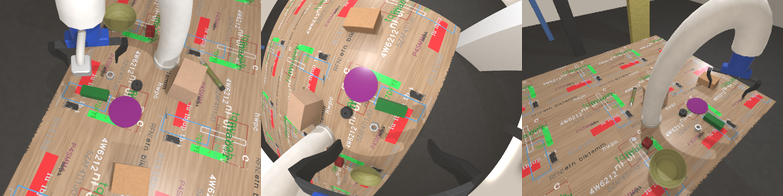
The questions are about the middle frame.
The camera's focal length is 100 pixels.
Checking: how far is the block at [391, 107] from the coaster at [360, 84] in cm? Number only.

10.9

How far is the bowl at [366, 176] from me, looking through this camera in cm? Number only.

34.8

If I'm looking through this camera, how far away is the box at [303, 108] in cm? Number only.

20.6

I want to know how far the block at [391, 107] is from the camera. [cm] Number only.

27.9

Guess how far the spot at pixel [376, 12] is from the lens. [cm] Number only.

22.1

